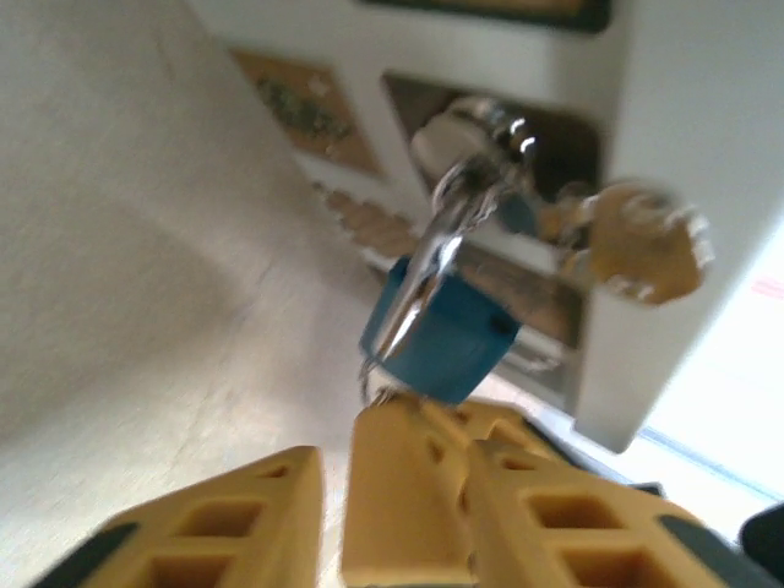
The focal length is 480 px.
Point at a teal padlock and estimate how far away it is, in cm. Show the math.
Location: (463, 331)
Edges: (401, 381), (468, 283)
Span in the image = √((468 − 401)² + (381 − 283)²) = 119 px
Real span ≈ 2.3 cm
Distance = focal length × real span / span in the image = 480 × 2.3 / 119 = 9.3 cm
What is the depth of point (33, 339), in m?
0.077
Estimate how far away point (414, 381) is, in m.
0.094
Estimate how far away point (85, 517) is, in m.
0.100
